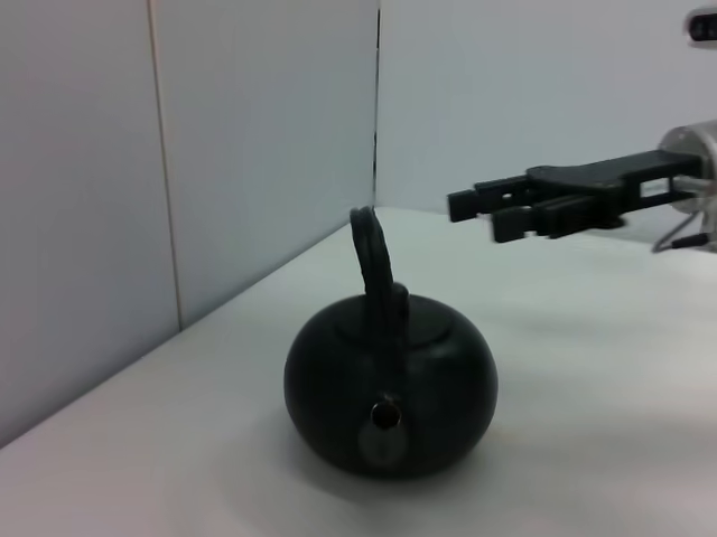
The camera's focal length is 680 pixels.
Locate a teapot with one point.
<390, 392>
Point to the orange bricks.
Not visible
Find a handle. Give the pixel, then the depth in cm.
<376, 263>, 35.4 centimetres
